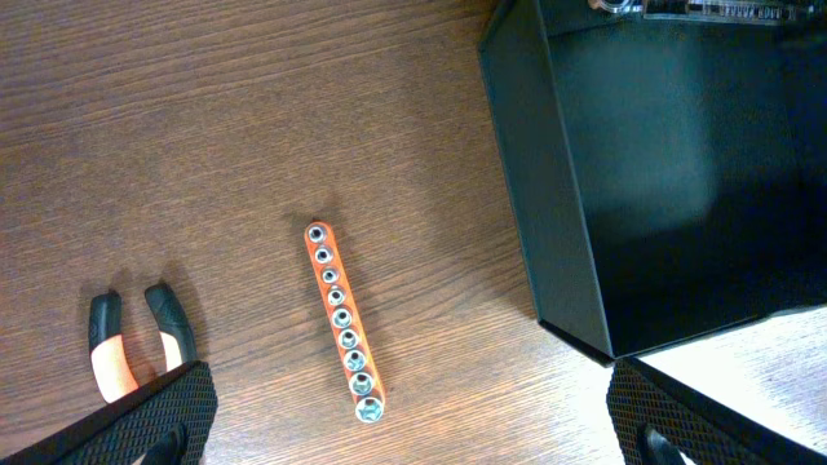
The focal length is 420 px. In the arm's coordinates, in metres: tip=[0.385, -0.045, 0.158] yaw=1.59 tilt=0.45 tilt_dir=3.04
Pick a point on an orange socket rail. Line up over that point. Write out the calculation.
Orange socket rail: at (319, 239)
Spot straight below the gripper: (396, 285)
Error right in the image ≈ -0.044 m
Error up in the image ≈ 0.029 m
Image right, in the arm's axes = (cos(yaw), sin(yaw)) = (cos(1.59), sin(1.59)) = (-0.019, 1.000)
Image up, in the arm's axes = (-sin(yaw), cos(yaw)) = (-1.000, -0.019)
Move = error right · image right + error up · image up = -0.044 · (-0.019, 1.000) + 0.029 · (-1.000, -0.019) = (-0.028, -0.045) m
New position = tip + move = (0.385, -0.045) + (-0.028, -0.045) = (0.357, -0.090) m
Distance to move = √((-0.028)² + (-0.045)²) = 0.053 m
Already lined up (within 0.02 m)? 0.053 ≥ 0.02, so no
